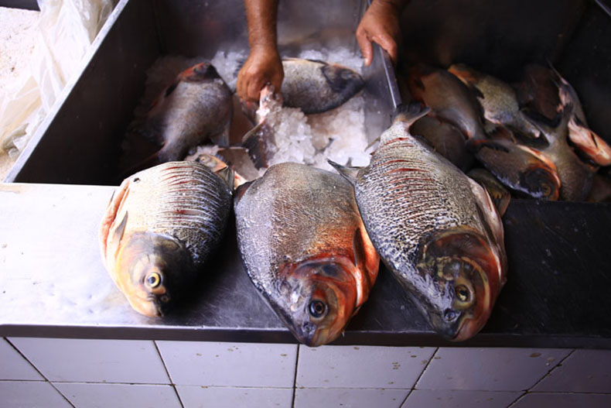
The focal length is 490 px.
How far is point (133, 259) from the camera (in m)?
0.66
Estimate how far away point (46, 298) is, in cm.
69.5
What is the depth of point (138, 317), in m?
0.69
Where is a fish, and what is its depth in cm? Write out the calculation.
Location: (431, 228)
Opposite edges: (383, 133), (480, 328)
Apparent span = √((480 − 383)² + (328 − 133)²) = 218 px
Physical span ≈ 31.0 cm
Distance from the camera = focal length × physical span / apparent span = 490 × 31.0 / 218 = 69.7 cm
